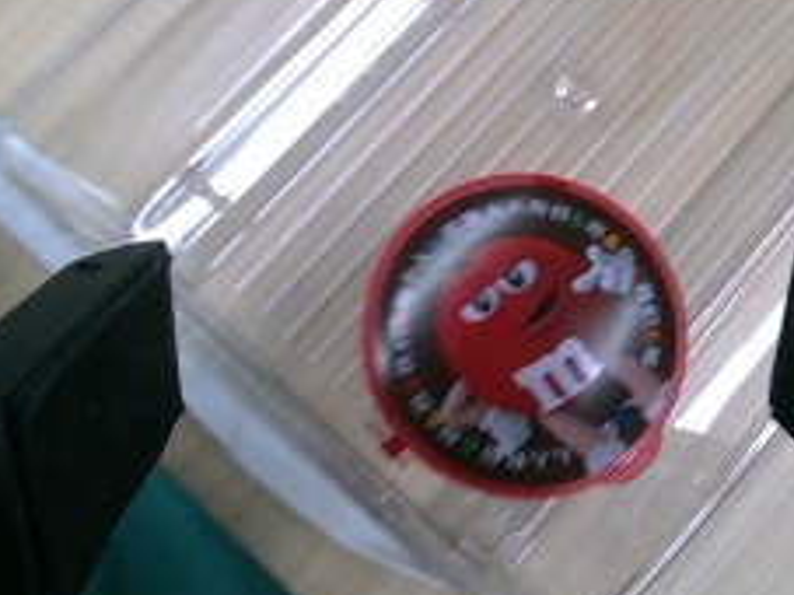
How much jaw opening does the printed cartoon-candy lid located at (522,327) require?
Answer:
2.5 inches
